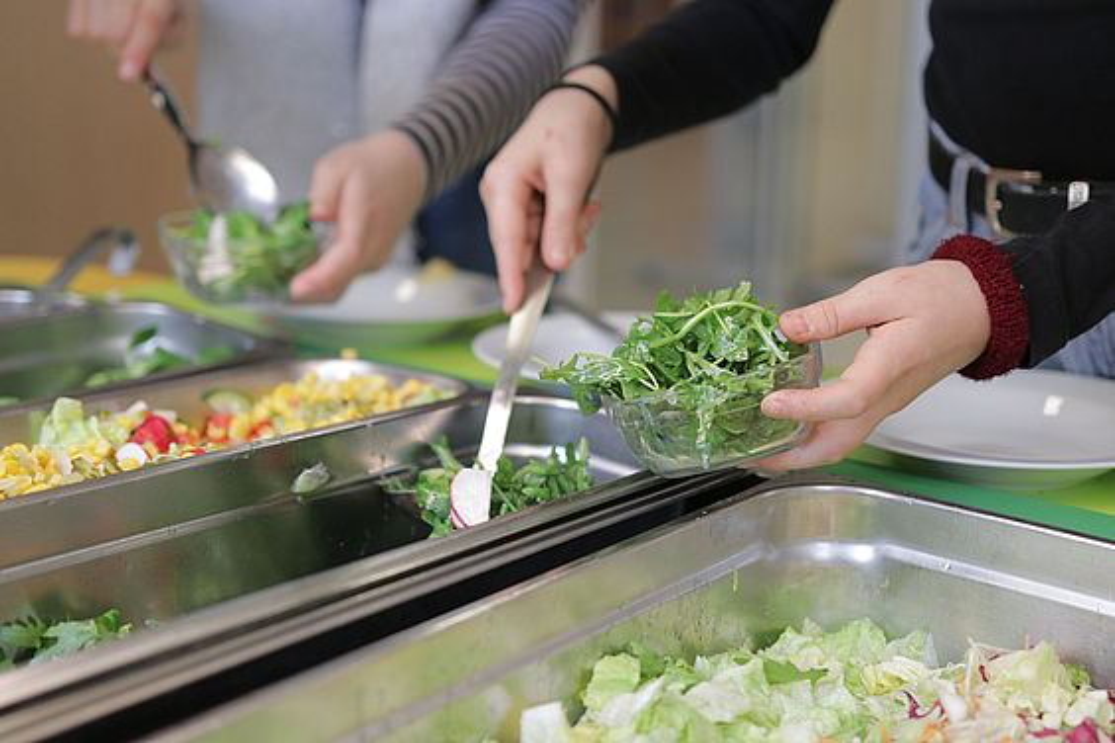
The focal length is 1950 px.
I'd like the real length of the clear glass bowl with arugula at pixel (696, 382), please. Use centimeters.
15.5 cm.
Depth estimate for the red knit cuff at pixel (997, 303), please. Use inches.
43.2 in.
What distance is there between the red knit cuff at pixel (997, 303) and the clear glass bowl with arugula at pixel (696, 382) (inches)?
7.0 in.
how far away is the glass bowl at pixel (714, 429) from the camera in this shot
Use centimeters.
108.0 cm.
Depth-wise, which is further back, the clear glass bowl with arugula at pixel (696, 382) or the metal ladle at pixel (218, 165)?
The metal ladle.
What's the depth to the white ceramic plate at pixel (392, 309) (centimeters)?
178.0 cm.
